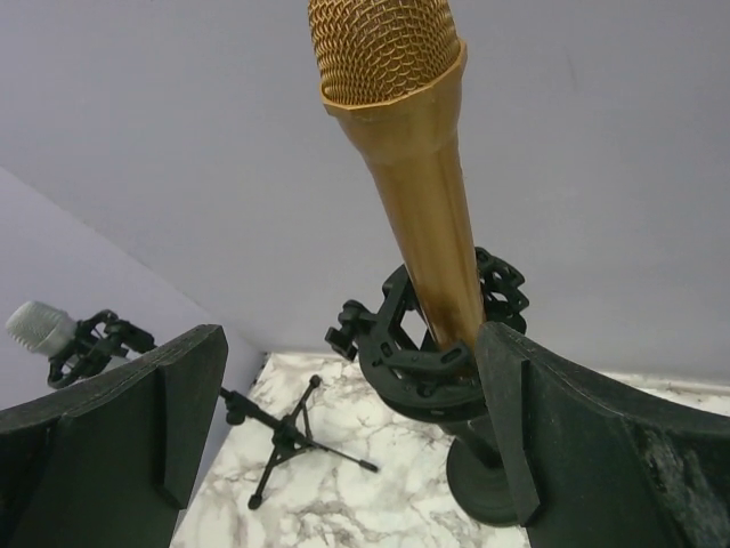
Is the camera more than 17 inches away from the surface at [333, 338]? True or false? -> false
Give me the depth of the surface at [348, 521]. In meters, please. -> It's roughly 0.512 meters from the lens.
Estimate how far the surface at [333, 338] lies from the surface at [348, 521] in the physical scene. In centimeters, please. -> 33.6 centimeters or so.
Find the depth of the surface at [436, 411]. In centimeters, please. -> About 22.6 centimeters from the camera.
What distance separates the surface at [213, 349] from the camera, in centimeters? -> Somewhere near 13.7 centimeters.
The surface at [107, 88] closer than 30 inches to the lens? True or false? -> true
